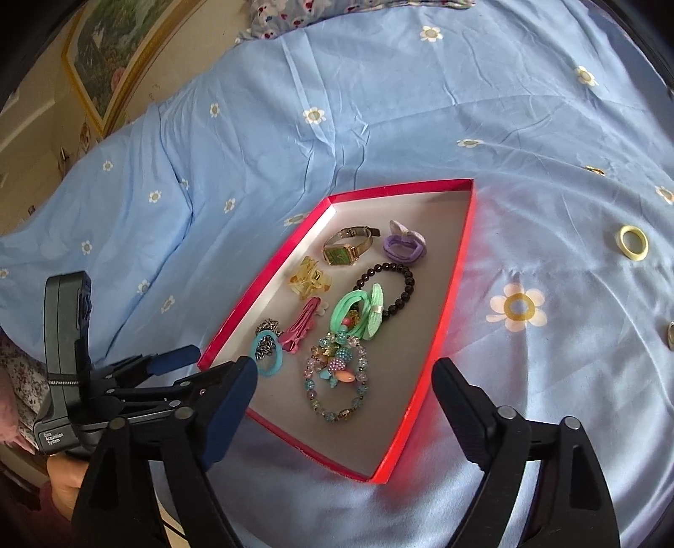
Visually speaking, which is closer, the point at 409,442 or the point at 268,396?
the point at 409,442

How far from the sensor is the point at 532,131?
272 mm

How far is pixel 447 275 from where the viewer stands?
202 millimetres

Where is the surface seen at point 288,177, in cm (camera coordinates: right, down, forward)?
(-12.1, -25.1, 53.4)

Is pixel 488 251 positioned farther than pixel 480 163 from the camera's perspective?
No

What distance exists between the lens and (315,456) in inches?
4.81

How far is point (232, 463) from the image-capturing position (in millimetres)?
155

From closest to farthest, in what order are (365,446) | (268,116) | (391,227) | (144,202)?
(365,446), (391,227), (268,116), (144,202)

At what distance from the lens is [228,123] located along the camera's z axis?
540mm

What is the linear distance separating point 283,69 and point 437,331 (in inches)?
24.95

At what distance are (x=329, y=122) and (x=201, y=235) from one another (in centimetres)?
43.4

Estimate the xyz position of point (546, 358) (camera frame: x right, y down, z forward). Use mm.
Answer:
(129, 43, 121)

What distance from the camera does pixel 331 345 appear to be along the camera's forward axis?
196mm

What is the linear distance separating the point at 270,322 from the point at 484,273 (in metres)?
0.208

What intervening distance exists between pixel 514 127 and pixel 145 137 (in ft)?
3.672

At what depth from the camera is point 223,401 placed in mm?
77

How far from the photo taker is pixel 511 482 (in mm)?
40
